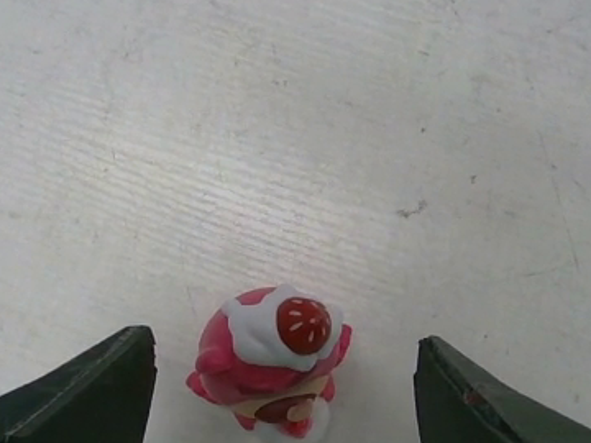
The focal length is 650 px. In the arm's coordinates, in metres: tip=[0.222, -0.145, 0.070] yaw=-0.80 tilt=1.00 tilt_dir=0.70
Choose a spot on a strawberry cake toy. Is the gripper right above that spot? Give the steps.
Strawberry cake toy: pixel (271, 347)
Where the gripper would land: (281, 347)
Offset right in the picture ≈ -0.003 m
Offset up in the picture ≈ 0.000 m
Picture right, in the arm's axes = (cos(yaw), sin(yaw)) = (cos(-0.80), sin(-0.80)) = (0.697, -0.717)
Picture up, in the arm's axes = (-sin(yaw), cos(yaw)) = (0.717, 0.697)
Move = offset right × picture right + offset up × picture up = -0.003 × (0.697, -0.717) + 0.000 × (0.717, 0.697) = (-0.002, 0.002) m
Goal = tip + move = (0.222, -0.145) + (-0.002, 0.002) = (0.220, -0.143) m
Length of the move = √((-0.002)² + 0.002²) = 0.003 m
Lined up (within 0.02 m)? 0.003 < 0.02, so yes
